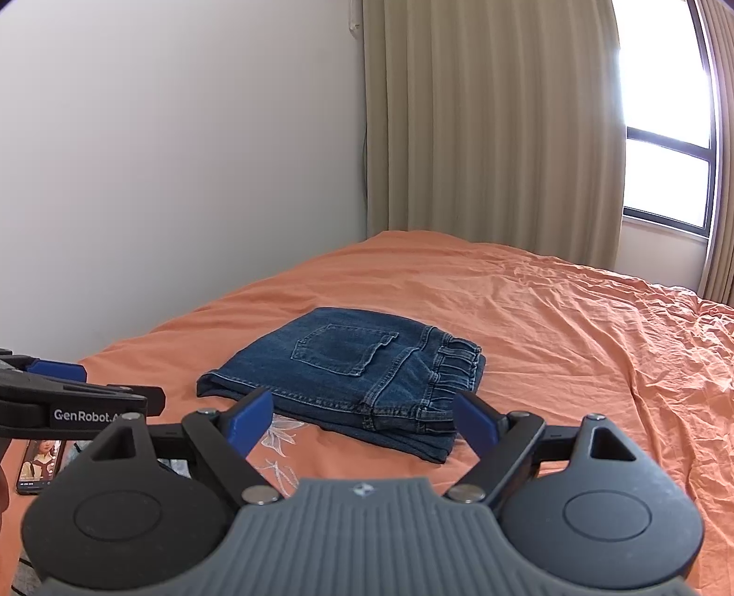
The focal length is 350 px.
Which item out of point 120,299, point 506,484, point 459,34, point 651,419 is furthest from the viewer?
point 459,34

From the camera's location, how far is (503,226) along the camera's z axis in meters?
1.610

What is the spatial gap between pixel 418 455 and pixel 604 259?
1.527m

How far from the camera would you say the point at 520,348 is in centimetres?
55.4

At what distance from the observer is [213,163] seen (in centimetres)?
108.3

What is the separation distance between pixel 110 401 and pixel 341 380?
0.303 m

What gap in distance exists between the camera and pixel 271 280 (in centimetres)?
79.9

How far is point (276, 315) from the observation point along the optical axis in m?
0.642

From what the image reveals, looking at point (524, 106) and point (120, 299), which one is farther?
point (524, 106)

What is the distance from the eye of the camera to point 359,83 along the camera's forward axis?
170.1cm

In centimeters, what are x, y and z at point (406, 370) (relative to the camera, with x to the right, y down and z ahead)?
(4.8, 8.9, 42.4)

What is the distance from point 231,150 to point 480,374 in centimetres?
114.1

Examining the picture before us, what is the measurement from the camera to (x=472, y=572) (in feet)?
0.119

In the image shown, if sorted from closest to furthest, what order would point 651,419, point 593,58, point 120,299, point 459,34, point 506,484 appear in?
point 506,484 < point 651,419 < point 120,299 < point 593,58 < point 459,34

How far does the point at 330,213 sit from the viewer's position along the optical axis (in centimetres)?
173.3

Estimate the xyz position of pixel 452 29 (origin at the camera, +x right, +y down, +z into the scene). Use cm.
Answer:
(44.2, -140.1, 138.9)

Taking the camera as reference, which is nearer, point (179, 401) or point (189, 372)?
point (179, 401)

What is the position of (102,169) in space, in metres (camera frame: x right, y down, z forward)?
(-0.746, -0.373, 0.735)

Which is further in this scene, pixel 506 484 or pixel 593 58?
pixel 593 58

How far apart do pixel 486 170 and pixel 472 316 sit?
118.4 cm

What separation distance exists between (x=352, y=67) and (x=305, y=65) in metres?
0.397

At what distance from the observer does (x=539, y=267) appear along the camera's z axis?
97.7 cm

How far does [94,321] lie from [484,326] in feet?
3.390
